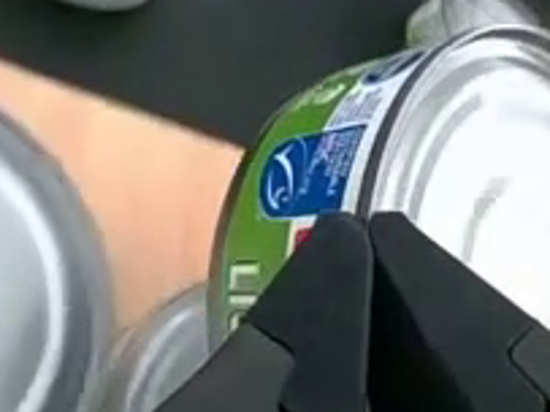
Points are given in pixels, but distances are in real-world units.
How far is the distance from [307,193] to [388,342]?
0.041 metres

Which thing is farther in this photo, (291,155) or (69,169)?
(69,169)

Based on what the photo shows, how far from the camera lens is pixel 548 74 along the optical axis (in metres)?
0.142

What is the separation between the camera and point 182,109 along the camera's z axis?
0.343 m

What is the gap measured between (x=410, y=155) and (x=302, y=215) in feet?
0.057

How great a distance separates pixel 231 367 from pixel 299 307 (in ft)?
0.039

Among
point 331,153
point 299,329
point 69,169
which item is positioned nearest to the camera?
point 299,329

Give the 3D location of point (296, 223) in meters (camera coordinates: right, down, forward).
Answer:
(0.003, 0.002, 0.124)

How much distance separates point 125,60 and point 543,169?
8.73 inches

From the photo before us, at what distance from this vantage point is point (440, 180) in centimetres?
12.8

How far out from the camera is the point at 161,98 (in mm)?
338

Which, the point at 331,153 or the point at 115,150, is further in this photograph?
the point at 115,150

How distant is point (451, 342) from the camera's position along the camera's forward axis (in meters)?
0.073

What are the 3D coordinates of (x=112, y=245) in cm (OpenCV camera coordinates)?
(-4.5, 1.0, 24.5)

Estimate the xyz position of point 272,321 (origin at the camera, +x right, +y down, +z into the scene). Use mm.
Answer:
(0, 10, 77)

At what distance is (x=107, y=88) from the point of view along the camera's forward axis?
324mm

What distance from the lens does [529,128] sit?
0.141 metres

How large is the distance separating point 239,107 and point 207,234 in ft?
0.355

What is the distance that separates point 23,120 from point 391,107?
0.488 ft

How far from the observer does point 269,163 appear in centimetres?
13.5

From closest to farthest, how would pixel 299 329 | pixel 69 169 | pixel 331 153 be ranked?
pixel 299 329 < pixel 331 153 < pixel 69 169

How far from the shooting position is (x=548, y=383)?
0.066m
